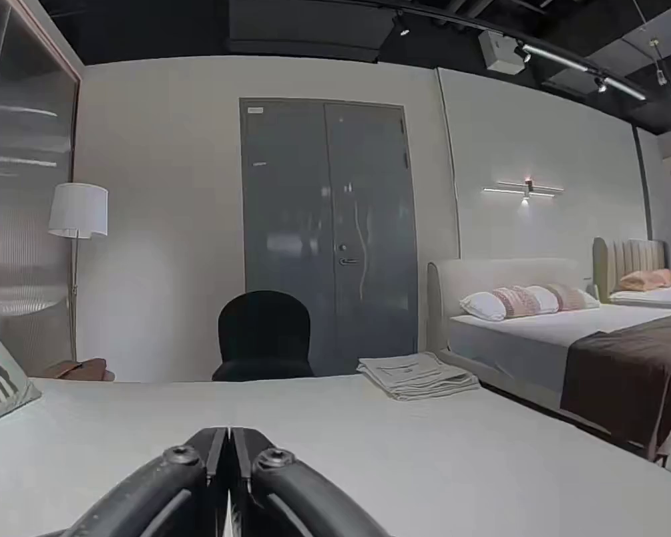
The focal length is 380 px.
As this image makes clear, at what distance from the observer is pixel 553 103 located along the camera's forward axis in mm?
3793

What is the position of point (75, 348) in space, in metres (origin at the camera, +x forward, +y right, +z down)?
(2.302, -1.898, 0.610)

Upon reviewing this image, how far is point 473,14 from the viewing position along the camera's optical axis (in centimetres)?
319.9

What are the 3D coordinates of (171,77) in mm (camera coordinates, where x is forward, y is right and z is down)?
(2632, -1258, -1582)

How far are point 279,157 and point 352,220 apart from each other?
0.767 metres

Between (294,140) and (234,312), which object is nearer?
(234,312)

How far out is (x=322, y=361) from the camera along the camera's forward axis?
9.699 feet

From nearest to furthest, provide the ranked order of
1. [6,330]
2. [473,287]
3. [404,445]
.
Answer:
1. [404,445]
2. [6,330]
3. [473,287]

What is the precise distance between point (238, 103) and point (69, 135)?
138.9cm

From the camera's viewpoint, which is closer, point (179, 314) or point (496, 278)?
point (179, 314)

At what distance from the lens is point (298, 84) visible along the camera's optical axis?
294.3 centimetres

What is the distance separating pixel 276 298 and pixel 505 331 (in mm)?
1474

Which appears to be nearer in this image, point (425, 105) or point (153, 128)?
point (153, 128)

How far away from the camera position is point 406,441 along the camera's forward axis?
2.617 ft

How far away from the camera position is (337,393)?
1144 mm

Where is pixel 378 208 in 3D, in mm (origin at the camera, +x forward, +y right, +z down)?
(3114, 360, -485)

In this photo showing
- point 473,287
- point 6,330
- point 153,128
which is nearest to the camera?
point 6,330

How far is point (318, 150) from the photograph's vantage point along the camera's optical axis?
2978 mm

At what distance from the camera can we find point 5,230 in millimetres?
1476

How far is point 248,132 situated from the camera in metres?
2.812

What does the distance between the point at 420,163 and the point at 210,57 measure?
199.7 cm

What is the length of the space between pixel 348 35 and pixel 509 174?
1.978m

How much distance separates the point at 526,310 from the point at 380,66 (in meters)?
2.391
